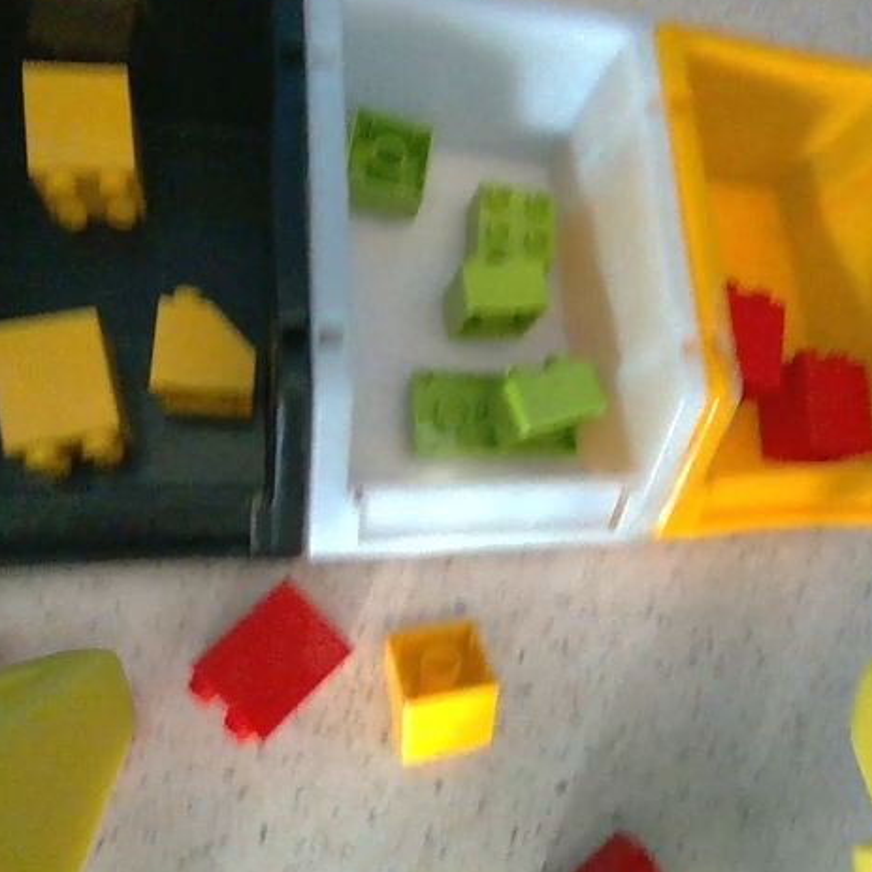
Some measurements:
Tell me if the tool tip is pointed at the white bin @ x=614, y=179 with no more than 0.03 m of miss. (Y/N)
N

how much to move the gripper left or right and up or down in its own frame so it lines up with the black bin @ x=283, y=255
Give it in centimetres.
left: 5.8, then up: 2.2

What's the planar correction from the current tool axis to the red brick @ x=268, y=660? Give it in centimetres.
left: 6.6, then down: 9.0

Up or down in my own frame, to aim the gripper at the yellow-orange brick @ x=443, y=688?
down

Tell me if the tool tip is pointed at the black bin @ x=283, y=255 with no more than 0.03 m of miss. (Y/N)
N

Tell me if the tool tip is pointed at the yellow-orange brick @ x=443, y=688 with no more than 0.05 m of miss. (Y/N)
N

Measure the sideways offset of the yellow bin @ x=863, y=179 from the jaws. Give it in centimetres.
right: 15.7

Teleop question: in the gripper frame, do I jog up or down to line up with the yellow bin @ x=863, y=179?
up

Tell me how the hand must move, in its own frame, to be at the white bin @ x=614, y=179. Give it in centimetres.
right: 4.5, then up: 3.0, then forward: 21.2

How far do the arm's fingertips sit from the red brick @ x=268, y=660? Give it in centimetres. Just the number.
14.7

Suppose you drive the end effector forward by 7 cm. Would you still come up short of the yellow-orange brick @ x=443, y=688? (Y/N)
Y

